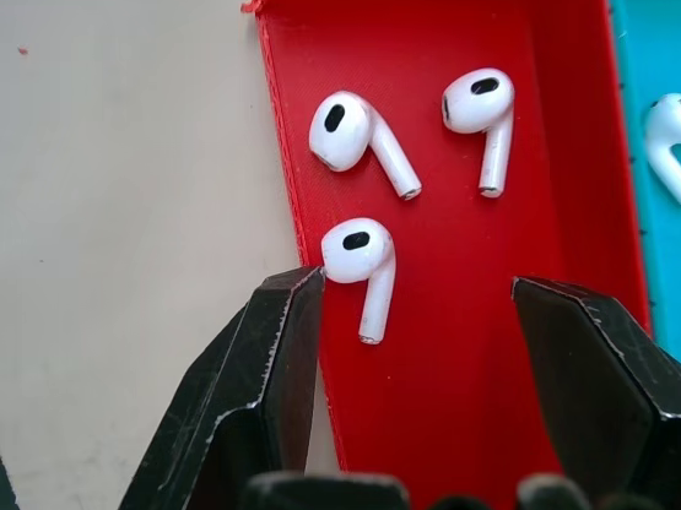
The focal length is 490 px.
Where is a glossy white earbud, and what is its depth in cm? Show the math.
Pixel: (358, 251)
Endpoints: (353, 220), (373, 343)
Size in pixels = √((373 - 353)² + (343 - 220)²) = 125 px
Real size ≈ 3.2 cm
Distance from the camera = focal length × real size / size in pixels = 490 × 3.2 / 125 = 12.5 cm
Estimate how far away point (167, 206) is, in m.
0.128
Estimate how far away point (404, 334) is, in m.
0.130
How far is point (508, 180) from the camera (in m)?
0.140
